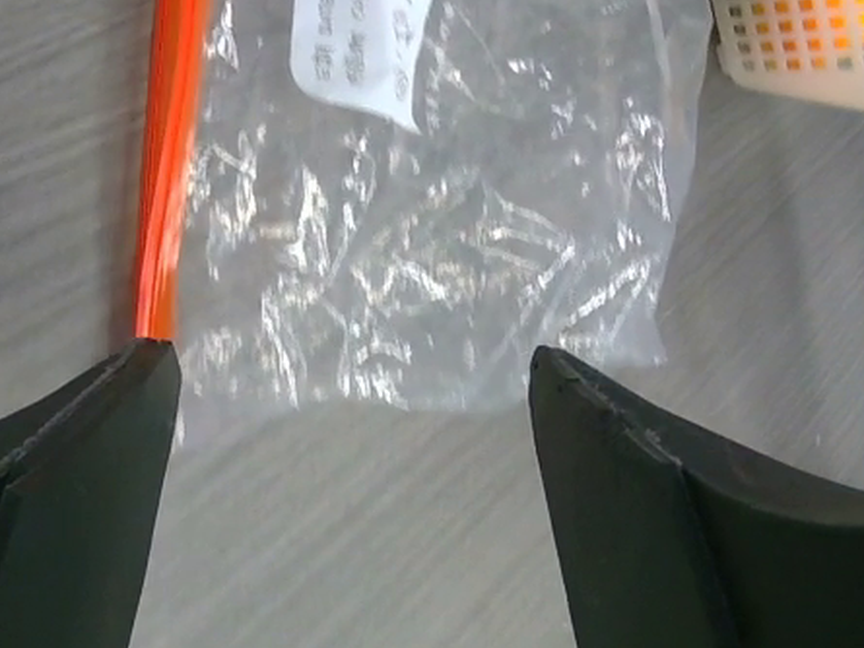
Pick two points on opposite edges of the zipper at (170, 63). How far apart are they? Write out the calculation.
Physical size ≈ 1.6 cm
Endpoints: (151, 62), (201, 67)
Apparent size = √((201 - 151)² + (67 - 62)²) = 50 px
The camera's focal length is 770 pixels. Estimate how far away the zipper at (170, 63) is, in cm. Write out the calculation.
Depth = focal length × physical size / apparent size = 770 × 1.6 / 50 = 24.6 cm
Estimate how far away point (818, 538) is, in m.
0.055
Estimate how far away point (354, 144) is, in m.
0.290
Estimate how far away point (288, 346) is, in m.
0.278
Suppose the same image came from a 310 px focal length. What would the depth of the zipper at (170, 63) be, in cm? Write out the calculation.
Depth = focal length × physical size / apparent size = 310 × 1.6 / 50 = 9.9 cm
